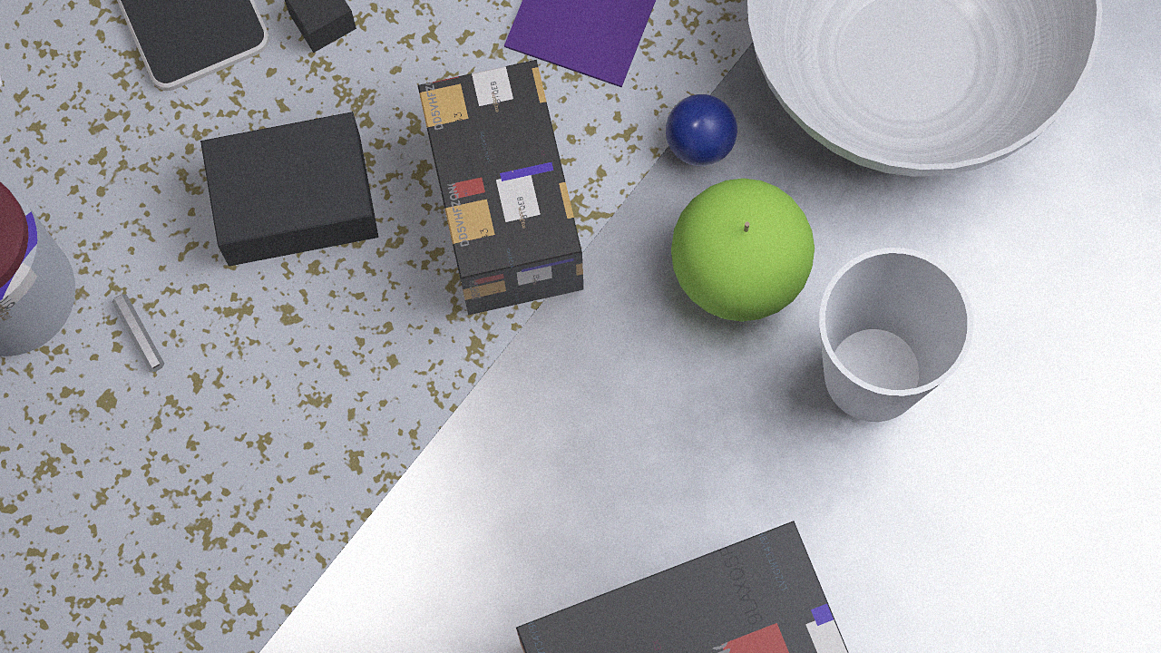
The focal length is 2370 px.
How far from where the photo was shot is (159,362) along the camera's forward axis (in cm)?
131.7

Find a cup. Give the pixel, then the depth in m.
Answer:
[892, 331], 1.320 m

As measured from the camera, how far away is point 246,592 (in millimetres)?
1290

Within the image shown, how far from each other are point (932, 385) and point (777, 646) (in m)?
0.155

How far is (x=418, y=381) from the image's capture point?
132.0cm

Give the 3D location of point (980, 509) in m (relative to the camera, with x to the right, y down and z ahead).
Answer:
(0.219, 0.100, 1.299)

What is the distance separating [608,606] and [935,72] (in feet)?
1.225

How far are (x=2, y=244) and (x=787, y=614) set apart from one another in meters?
0.447

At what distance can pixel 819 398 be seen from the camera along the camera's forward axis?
1.316 meters

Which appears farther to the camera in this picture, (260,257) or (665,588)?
(260,257)

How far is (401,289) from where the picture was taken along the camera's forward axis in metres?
1.334

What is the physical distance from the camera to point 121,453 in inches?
51.62

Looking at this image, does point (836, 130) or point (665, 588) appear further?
point (836, 130)

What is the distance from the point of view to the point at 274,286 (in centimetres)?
133.6

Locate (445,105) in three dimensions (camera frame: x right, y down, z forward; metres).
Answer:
(-0.073, -0.120, 1.287)

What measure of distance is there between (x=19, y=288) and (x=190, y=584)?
18.7 centimetres

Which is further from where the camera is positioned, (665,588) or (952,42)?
(952,42)

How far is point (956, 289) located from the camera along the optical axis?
1221 mm
